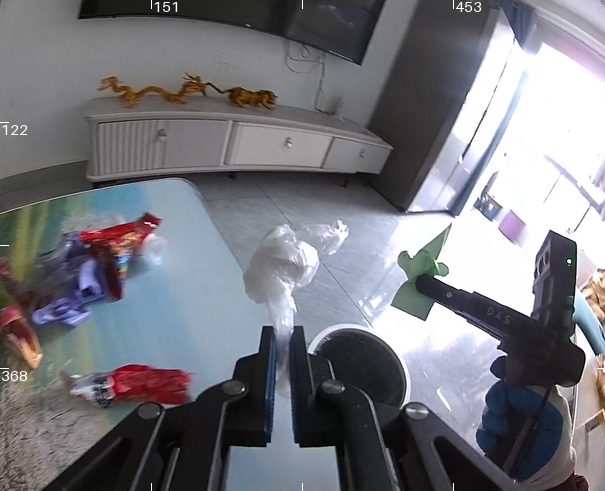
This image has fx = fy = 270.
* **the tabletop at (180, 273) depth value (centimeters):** 29.2
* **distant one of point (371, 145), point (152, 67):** point (371, 145)
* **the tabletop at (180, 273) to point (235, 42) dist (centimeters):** 130.1
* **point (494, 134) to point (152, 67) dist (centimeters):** 256.6
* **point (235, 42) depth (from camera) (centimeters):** 104.8
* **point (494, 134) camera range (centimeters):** 184.6
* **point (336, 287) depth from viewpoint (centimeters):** 107.1
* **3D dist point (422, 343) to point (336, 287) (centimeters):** 43.5
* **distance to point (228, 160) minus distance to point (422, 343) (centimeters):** 23.1
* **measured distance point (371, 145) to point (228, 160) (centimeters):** 95.1
